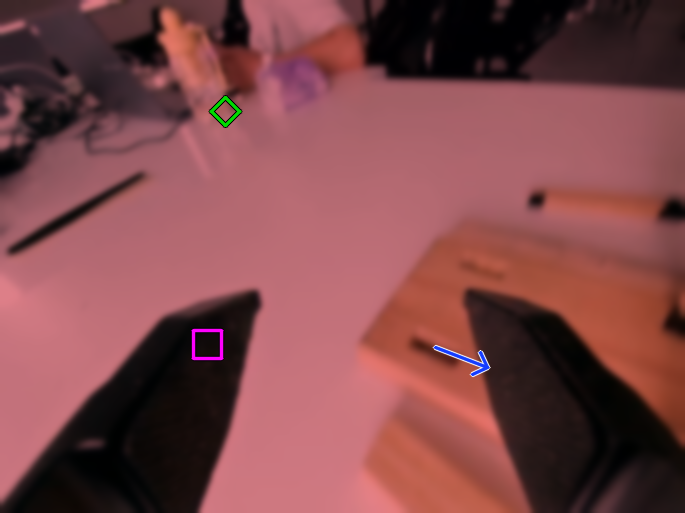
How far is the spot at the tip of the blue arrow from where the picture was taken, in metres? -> Roughly 0.085 m.
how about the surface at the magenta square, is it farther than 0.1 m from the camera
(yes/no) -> No.
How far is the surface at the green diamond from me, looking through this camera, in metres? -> Roughly 0.761 m.
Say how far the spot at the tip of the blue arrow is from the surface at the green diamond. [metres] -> Roughly 0.858 m.
